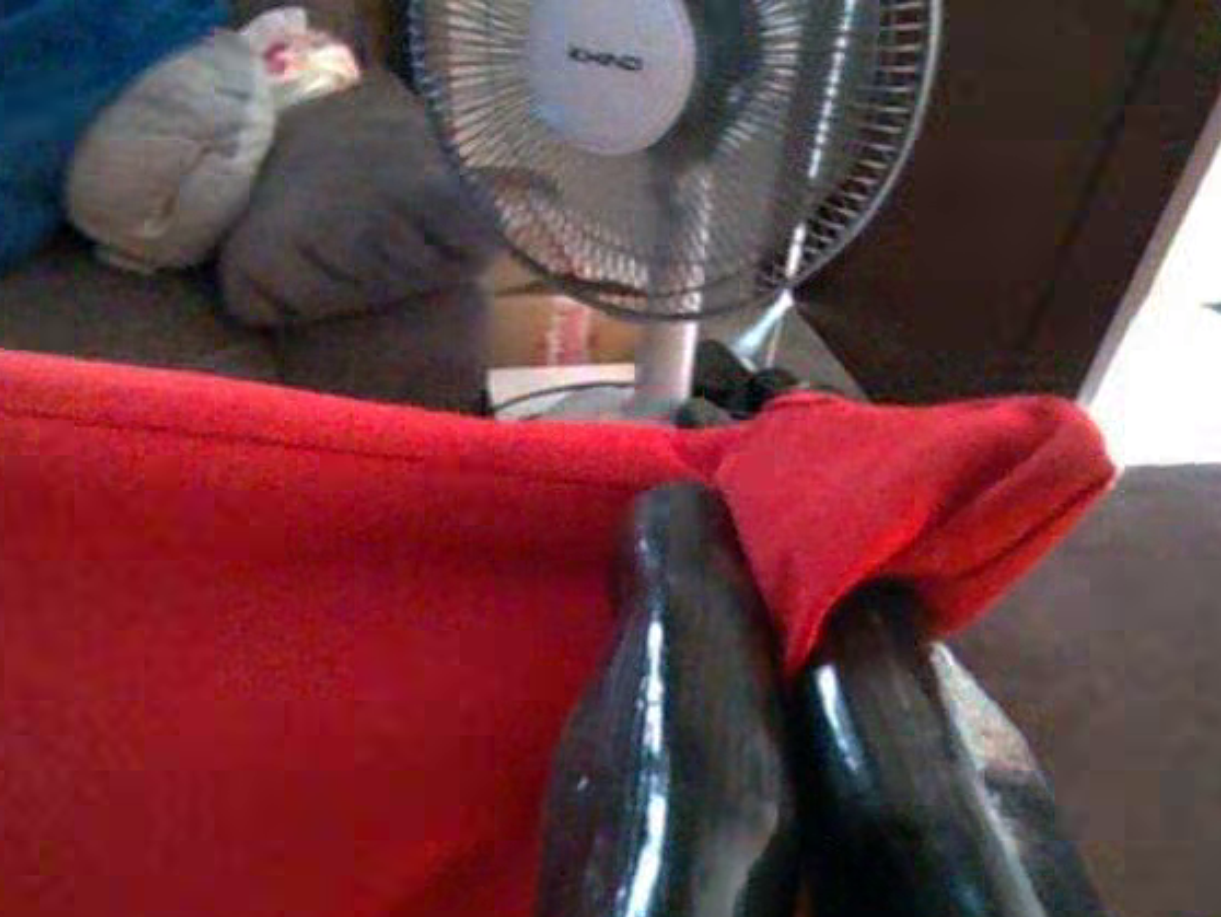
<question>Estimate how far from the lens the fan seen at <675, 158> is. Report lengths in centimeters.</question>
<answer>53.6cm</answer>
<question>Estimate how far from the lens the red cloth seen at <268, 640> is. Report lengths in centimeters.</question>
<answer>10.0cm</answer>
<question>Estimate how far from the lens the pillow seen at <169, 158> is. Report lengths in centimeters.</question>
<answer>77.5cm</answer>
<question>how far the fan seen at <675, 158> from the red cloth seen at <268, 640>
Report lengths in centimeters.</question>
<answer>49.8cm</answer>
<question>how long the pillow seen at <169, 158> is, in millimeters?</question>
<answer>223mm</answer>
